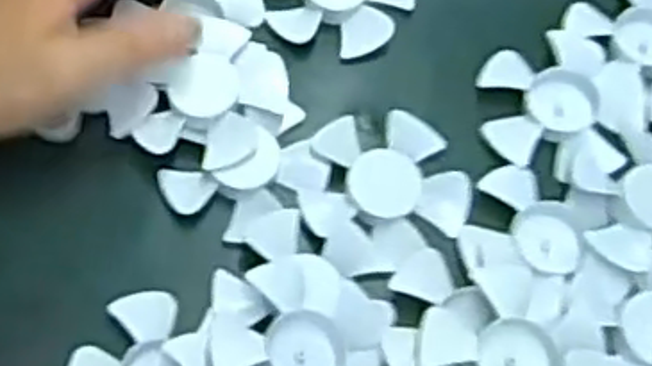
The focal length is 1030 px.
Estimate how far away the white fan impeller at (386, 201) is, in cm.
44.1
